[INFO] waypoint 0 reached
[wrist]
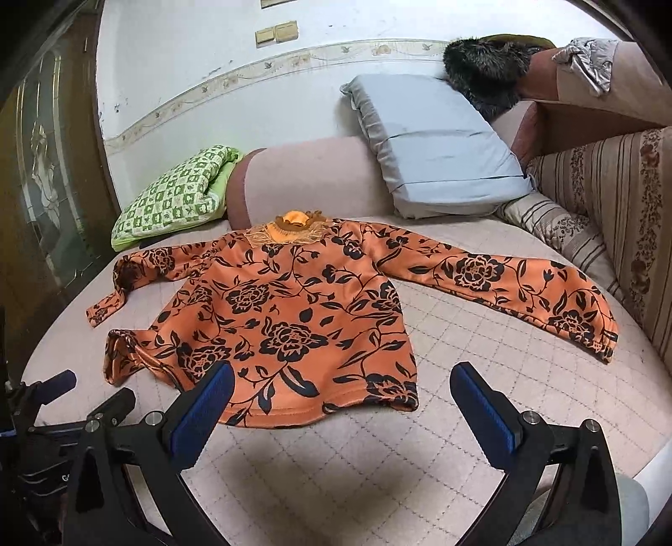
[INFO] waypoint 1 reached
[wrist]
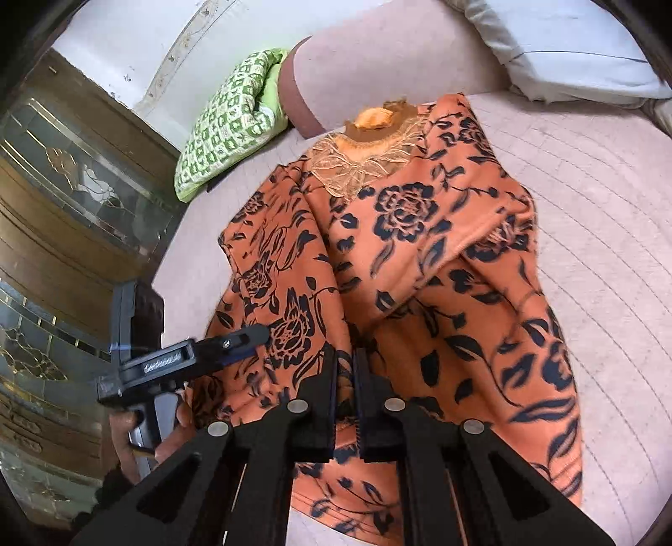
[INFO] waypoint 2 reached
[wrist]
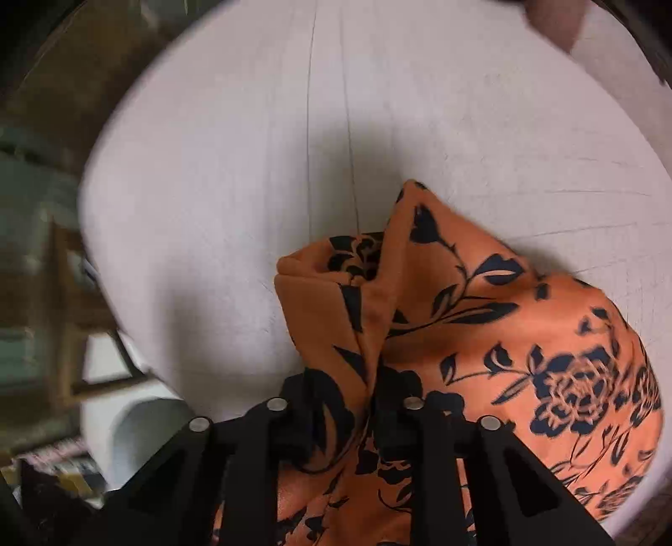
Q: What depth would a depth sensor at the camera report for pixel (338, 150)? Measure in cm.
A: Estimated at 17.3 cm.
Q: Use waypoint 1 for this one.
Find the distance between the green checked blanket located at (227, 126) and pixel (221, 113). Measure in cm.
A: Estimated: 5.2 cm.
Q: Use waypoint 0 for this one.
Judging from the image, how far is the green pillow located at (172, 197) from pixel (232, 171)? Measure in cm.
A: I'd say 21.7 cm.
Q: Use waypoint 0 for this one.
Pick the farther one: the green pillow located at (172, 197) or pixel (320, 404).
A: Looks like the green pillow located at (172, 197).
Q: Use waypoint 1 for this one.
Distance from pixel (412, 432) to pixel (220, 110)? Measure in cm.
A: Estimated: 78.4 cm.
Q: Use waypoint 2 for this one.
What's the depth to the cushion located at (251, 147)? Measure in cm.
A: It's roughly 18.8 cm from the lens.
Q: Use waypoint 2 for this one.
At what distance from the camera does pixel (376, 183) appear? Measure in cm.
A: Around 16.7 cm.
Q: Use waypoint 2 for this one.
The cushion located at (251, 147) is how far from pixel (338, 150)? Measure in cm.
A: The distance is about 7.6 cm.
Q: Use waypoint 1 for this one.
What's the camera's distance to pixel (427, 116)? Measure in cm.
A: The depth is 31.3 cm.
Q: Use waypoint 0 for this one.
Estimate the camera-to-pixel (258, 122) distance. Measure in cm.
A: 83.3 cm.
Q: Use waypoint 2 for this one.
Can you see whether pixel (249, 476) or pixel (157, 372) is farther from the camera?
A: Pixel (157, 372) is further.
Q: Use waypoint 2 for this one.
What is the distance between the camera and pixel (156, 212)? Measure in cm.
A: It's 20.7 cm away.
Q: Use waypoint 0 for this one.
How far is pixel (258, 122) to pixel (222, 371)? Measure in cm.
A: About 102.5 cm, straight-line.
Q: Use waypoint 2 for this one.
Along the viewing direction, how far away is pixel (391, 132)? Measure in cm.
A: About 16.7 cm.
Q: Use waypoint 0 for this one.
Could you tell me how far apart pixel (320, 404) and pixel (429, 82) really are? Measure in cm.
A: They're about 89.5 cm apart.
